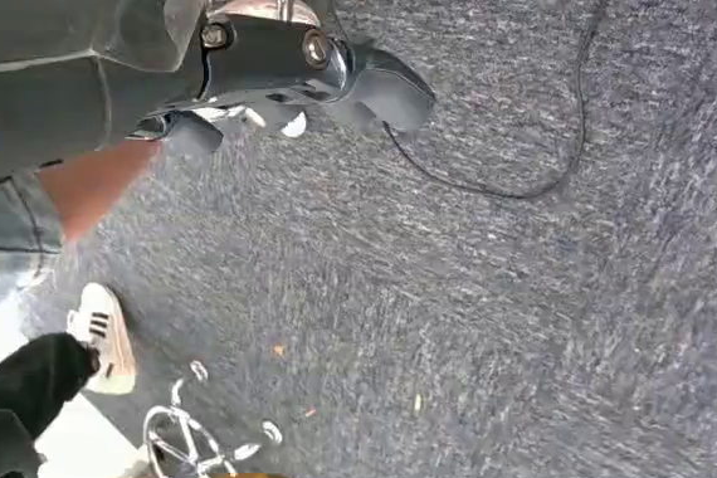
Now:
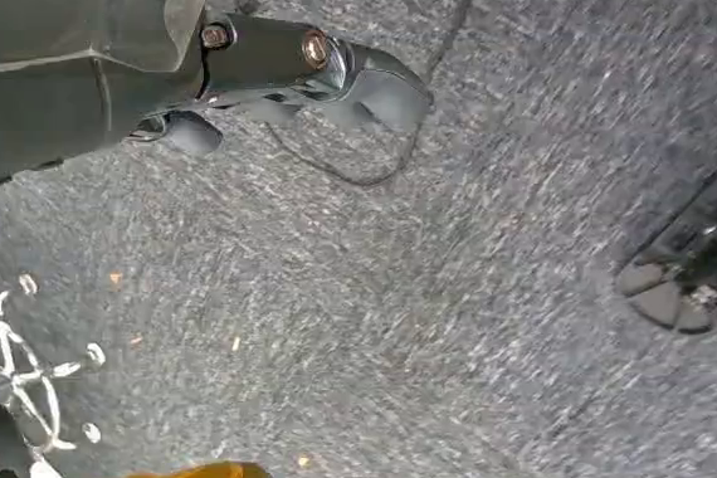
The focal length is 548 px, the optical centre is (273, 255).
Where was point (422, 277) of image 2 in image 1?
[630, 289]
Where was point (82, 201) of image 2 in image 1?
[236, 279]
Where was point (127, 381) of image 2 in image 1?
[308, 458]
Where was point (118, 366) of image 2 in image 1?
[297, 443]
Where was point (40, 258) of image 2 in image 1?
[207, 342]
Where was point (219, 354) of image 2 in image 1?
[400, 416]
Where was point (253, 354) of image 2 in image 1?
[439, 411]
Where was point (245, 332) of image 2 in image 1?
[426, 388]
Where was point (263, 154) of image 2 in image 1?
[408, 190]
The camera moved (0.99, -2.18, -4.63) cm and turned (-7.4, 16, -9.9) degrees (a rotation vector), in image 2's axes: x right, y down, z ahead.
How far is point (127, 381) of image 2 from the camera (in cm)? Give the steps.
In image 1: (308, 458)
Lens distortion: small
Corrected for the turn = (308, 458) rotated by (7.4, -16, 9.9) degrees = (126, 375)
Parallax in y = 375 - 381 = -6 px, too small to triangulate
Depth ≈ 113.9 cm
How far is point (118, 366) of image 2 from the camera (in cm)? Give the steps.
In image 1: (297, 443)
Lens distortion: small
Corrected for the turn = (297, 443) rotated by (7.4, -16, 9.9) degrees = (117, 360)
Parallax in y = 360 - 366 = -6 px, too small to triangulate
Depth ≈ 113.6 cm
